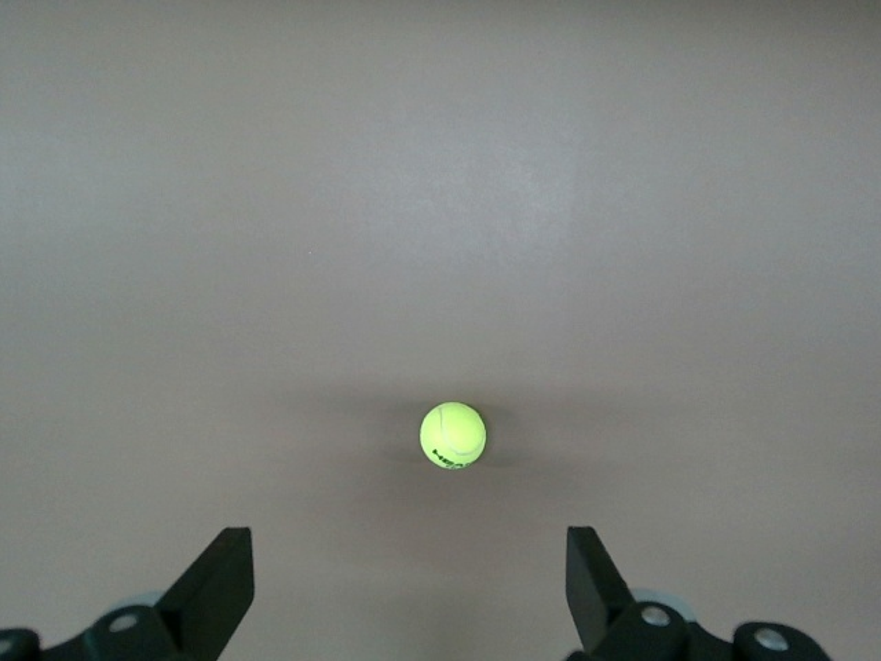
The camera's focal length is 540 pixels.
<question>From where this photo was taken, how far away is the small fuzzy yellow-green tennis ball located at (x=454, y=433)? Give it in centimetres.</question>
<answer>Looking through the camera, the small fuzzy yellow-green tennis ball located at (x=454, y=433) is about 50.5 cm away.</answer>
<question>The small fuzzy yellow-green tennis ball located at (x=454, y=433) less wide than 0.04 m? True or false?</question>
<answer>False</answer>
